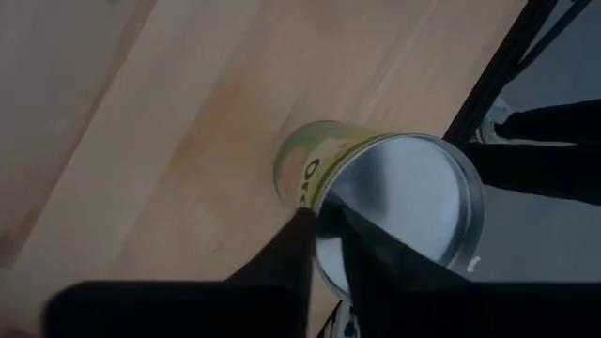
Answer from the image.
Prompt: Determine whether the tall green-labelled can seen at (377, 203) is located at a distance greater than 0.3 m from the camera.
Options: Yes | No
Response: No

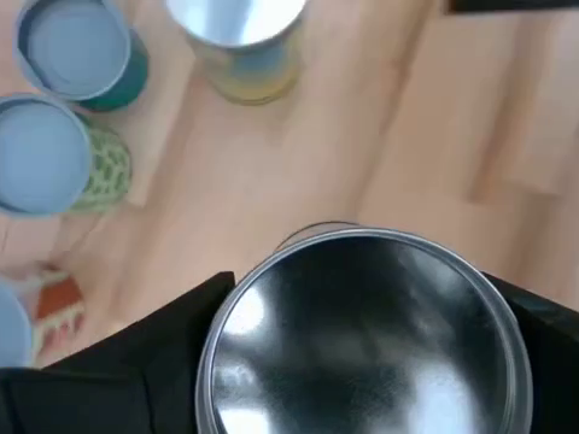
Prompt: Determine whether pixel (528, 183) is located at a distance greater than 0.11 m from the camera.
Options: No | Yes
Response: Yes

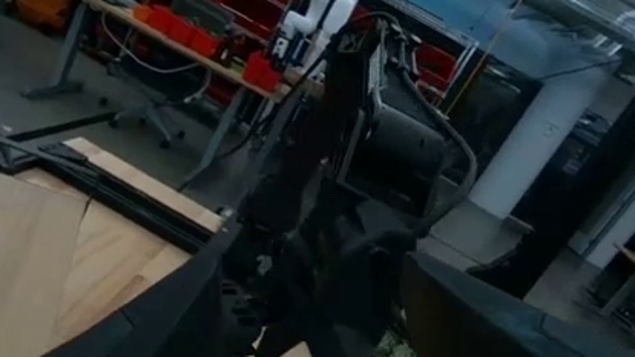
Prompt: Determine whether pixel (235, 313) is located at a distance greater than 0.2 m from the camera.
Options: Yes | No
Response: Yes

